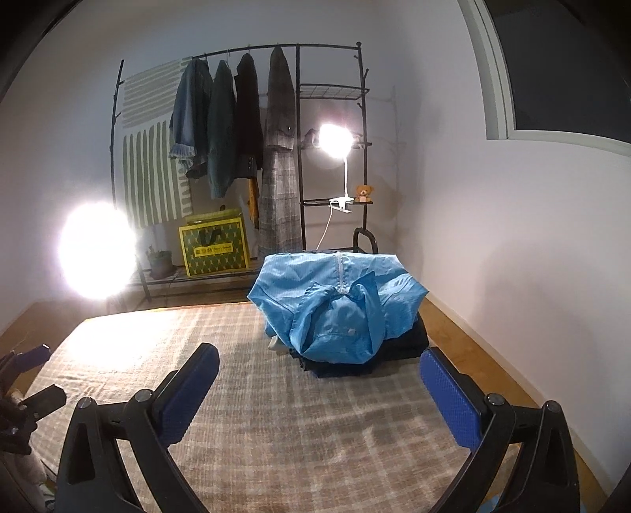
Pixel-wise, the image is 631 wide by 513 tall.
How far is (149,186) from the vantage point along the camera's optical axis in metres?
1.01

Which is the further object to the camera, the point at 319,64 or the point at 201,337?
the point at 319,64

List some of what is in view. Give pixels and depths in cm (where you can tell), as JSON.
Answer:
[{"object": "clip lamp", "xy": [335, 138], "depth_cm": 93.0}, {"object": "clothes rack", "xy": [298, 118]}, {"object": "yellow-green box", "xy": [212, 249], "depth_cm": 112.7}]

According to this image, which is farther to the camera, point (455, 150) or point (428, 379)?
point (455, 150)

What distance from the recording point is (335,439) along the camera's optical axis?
0.32 m

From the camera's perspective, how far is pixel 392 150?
4.838 feet

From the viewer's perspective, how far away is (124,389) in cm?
37.3

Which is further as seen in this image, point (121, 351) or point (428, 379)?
point (121, 351)

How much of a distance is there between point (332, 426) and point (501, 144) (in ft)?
3.71

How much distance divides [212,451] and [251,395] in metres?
0.14

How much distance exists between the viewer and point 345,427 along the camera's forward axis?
0.34 meters

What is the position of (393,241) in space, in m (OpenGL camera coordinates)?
(0.573, 0.245, -1.744)

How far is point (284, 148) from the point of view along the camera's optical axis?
0.91 metres

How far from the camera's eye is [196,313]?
0.69 m

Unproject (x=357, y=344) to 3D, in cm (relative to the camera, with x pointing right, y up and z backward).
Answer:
(7.0, -12.1, -40.3)

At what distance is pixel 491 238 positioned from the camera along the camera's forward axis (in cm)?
86.0

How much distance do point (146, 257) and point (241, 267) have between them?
626 millimetres

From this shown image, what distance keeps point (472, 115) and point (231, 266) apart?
55.59 inches
